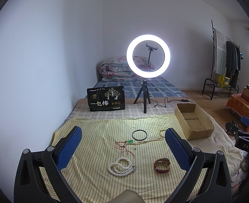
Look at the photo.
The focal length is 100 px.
> I need the actual distance from the green pendant at (129, 142) to the tripod at (146, 97), not the on-screen one.
A. 12.5 inches
B. 6.2 inches
C. 3.0 inches
A
> Work out how far the folded quilt at (117, 70) is from the camera's viewpoint.
A. 50.7 inches
B. 104.2 inches
A
> The green pendant at (129, 142) or the black printed bag at (106, 98): which one is nearer the camera?
A. the green pendant
B. the black printed bag
A
